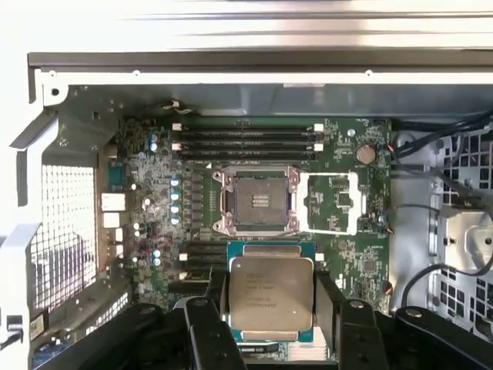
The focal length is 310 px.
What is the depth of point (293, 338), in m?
0.157
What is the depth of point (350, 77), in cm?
18.1
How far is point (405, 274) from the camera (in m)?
0.352
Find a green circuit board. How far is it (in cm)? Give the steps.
Position in the image: (353, 148)
Endpoints: (154, 211), (387, 215)
Apparent span = sqrt((387 - 154)^2 + (215 - 211)^2) = 233 px
Physical span ≈ 25.5 cm
Depth = focal length * physical span / apparent span = 310 * 25.5 / 233 = 33.9 cm
